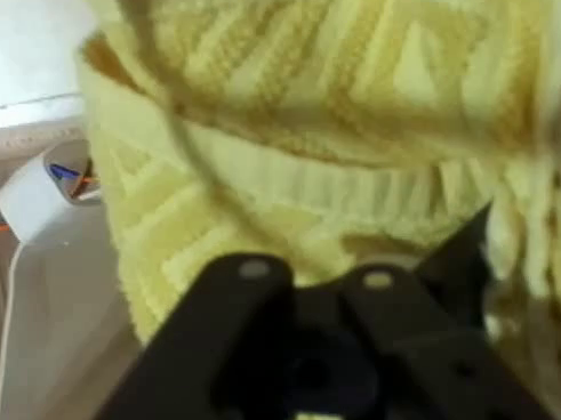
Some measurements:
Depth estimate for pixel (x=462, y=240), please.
139 millimetres
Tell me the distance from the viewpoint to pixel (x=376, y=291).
119 millimetres
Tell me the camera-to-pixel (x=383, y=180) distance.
149 millimetres
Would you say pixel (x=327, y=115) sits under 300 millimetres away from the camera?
yep
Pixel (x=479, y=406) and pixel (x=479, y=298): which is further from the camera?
pixel (x=479, y=298)
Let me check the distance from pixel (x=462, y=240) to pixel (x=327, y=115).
39 millimetres
